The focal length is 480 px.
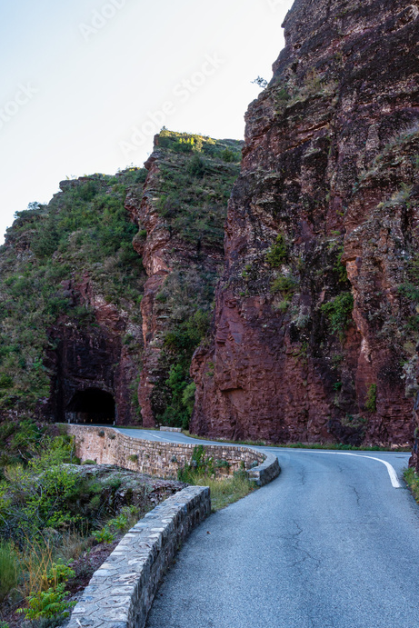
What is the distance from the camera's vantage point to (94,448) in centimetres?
2751

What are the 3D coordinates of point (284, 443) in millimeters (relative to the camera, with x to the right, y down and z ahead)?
(3597, 6159, 23138)

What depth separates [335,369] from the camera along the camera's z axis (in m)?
22.2

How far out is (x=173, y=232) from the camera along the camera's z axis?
37.3m

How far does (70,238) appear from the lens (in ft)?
152

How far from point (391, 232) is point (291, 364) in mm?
8130

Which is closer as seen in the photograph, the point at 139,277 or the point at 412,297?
the point at 412,297

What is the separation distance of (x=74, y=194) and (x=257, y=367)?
3746 cm

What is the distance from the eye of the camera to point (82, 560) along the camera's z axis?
243 inches

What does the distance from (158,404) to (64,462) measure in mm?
18480

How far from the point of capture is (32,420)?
33.6 meters

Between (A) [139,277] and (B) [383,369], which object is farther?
(A) [139,277]

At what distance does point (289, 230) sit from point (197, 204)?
51.1 feet

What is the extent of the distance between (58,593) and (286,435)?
64.6 feet

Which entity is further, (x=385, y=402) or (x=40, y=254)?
(x=40, y=254)

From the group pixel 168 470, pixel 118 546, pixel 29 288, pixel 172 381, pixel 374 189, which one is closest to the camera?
pixel 118 546

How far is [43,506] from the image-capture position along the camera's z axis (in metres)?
9.69

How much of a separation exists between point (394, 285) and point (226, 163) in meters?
30.5

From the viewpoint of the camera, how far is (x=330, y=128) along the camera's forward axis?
83.3 ft

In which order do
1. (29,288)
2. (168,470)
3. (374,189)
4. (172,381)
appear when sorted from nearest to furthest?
(168,470) → (374,189) → (172,381) → (29,288)

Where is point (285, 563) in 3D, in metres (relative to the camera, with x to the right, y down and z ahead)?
(0.86, 2.80, 5.52)

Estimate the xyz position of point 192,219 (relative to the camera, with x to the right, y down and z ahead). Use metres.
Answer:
(-1.38, -7.61, 38.33)

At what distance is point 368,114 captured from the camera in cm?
2244
